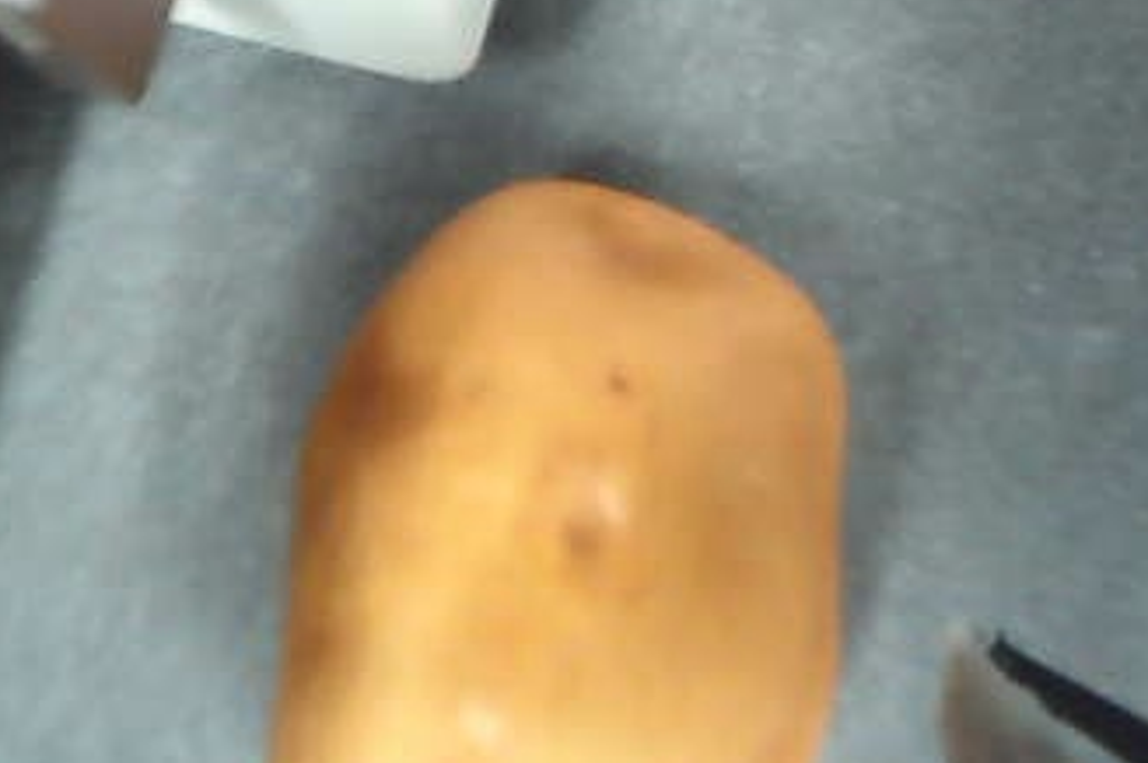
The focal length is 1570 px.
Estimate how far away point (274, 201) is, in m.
0.23
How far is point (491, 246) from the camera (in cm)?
17.3
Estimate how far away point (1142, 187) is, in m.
0.21
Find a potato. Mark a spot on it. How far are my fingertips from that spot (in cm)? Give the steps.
Where the fingertips would meet: pixel (429, 662), depth ≈ 13.4 cm
Potato: pixel (565, 586), depth ≈ 16.2 cm
Forward = object depth - fingertip depth = 16.2 - 13.4 = 2.8 cm
Right of the fingertips ≈ 1.4 cm
Down from the fingertips ≈ -0.2 cm
Distance = √(forward² + right² + down²) = √(2.8² + 1.4² + (-0.2)²) = 3.1 cm
